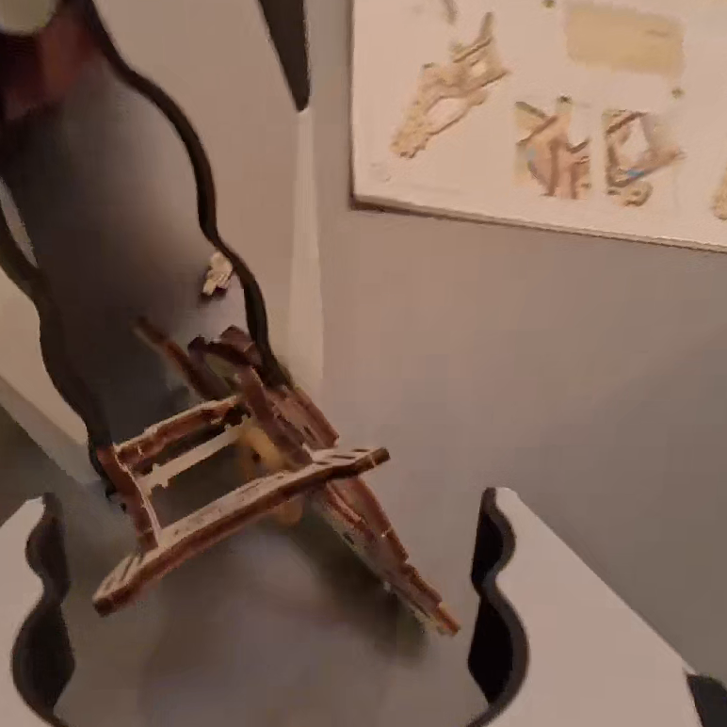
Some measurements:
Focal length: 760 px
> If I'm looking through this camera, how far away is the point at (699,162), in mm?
286
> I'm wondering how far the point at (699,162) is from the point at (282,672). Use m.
0.213
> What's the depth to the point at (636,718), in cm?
8.1
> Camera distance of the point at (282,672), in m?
0.183
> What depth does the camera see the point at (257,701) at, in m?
0.178
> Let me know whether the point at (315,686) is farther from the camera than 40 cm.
no
